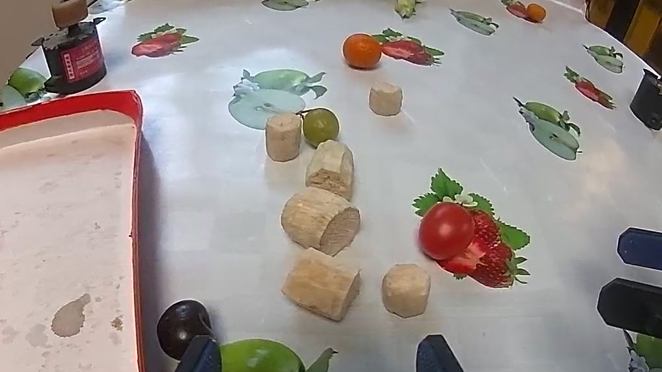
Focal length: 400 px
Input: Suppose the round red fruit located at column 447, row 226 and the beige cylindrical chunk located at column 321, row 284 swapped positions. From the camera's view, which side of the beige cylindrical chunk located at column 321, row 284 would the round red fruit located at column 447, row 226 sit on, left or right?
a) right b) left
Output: b
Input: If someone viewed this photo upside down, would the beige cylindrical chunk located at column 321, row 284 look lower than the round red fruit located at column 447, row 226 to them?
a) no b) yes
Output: a
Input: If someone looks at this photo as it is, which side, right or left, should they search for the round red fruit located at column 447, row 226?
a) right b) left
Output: a
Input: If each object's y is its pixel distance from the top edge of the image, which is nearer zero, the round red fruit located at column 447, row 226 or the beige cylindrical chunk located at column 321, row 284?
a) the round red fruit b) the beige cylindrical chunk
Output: a
